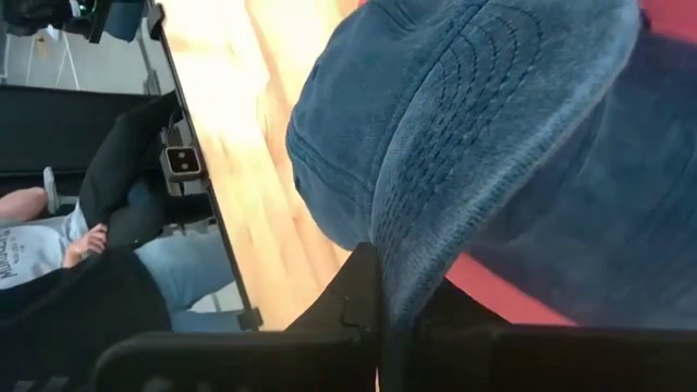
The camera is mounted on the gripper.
The range from the camera to the point at x=62, y=325 is 64.7 centimetres.
From the look of it, the point at x=180, y=320 is 84.2 centimetres from the camera.
From the viewpoint of this photo, the point at x=216, y=129 is 50.1 centimetres away.
The point at x=687, y=35 and the point at x=41, y=136 are 270.5 centimetres apart.
Of the point at x=687, y=35 and the point at x=41, y=136, the more remote from the camera is the point at x=41, y=136.
The distance from the camera to the point at x=32, y=235 is 185.1 centimetres.
